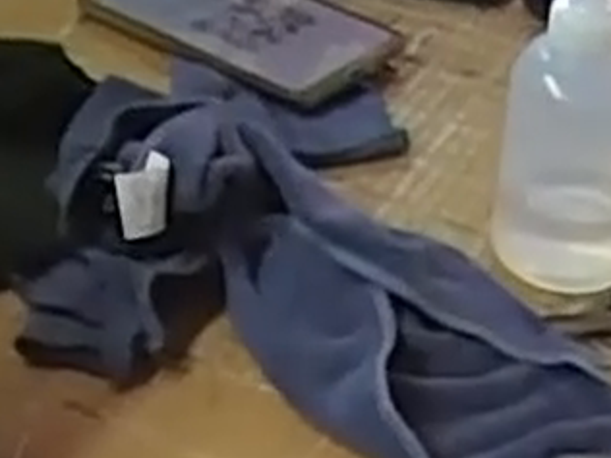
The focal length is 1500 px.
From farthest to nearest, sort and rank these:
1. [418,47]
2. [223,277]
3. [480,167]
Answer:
[418,47]
[480,167]
[223,277]

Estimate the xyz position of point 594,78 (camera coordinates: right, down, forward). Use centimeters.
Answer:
(10.9, -5.7, 56.1)

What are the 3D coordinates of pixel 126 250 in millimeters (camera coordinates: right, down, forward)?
(-70, 8, 608)

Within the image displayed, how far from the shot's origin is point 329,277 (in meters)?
0.58

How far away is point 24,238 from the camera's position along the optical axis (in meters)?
0.62

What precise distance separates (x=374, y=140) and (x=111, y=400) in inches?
7.46

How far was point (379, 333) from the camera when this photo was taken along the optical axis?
563 mm

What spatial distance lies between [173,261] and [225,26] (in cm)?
19.6

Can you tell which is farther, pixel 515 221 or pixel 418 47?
pixel 418 47

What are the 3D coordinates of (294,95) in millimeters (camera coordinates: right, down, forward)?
(-5, -63, 713)

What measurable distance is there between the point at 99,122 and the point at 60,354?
4.06 inches

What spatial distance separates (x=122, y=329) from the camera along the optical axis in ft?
1.89

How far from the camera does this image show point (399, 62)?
0.74 meters

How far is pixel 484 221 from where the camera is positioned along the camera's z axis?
2.118 ft

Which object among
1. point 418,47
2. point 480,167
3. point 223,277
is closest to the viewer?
point 223,277

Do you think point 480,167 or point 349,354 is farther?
point 480,167

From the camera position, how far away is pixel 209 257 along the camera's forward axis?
1.971 feet

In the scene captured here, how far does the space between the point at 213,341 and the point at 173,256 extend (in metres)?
0.04

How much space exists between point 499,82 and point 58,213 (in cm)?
22.6

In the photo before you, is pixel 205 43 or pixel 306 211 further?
pixel 205 43

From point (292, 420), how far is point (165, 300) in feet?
0.23

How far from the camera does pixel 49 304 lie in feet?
1.95

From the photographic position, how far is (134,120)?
2.029 feet
